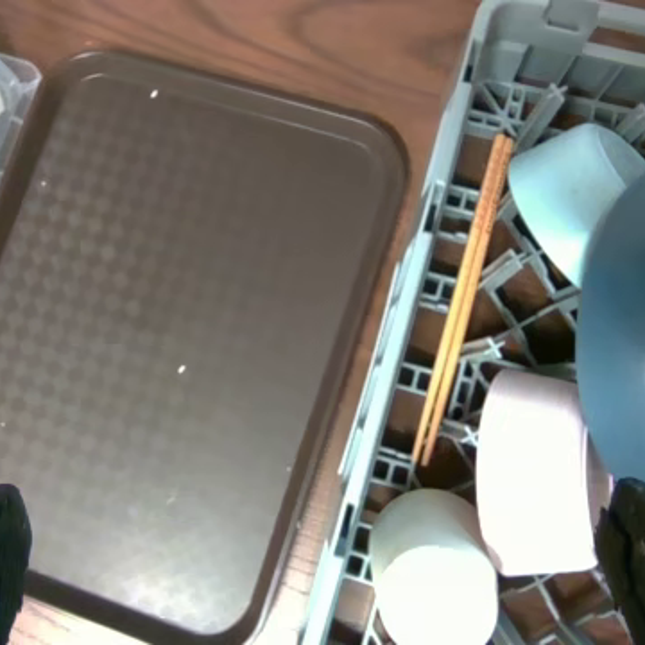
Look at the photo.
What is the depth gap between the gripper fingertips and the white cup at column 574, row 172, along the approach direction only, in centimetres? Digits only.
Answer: 25.3
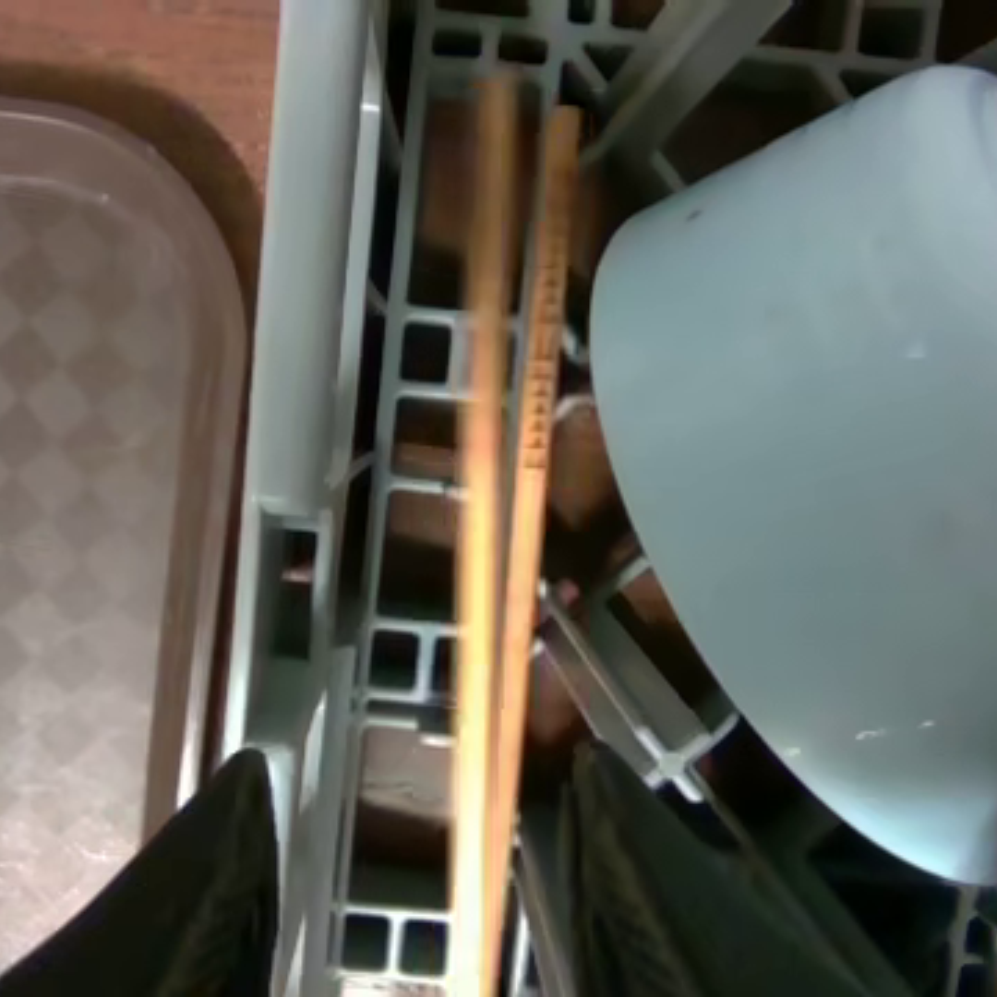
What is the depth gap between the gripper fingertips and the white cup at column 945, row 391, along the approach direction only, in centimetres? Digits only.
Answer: 2.1
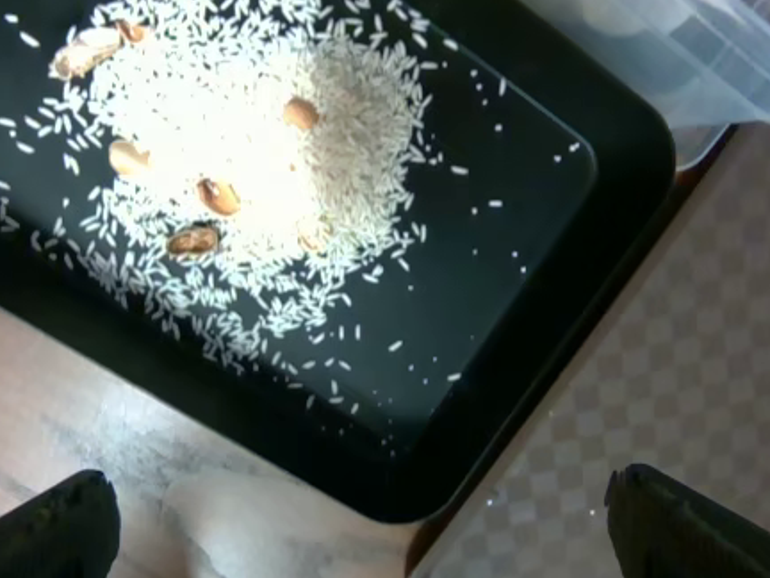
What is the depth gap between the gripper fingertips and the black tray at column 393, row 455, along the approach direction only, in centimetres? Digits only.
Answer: 13.2
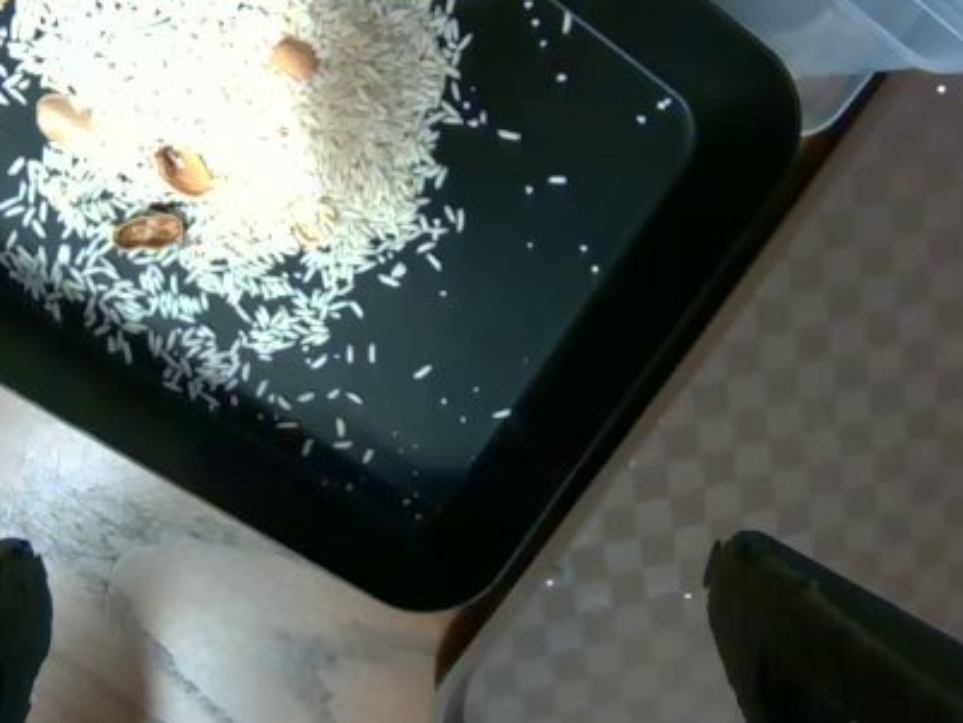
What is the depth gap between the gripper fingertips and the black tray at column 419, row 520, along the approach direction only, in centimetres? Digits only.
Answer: 13.2
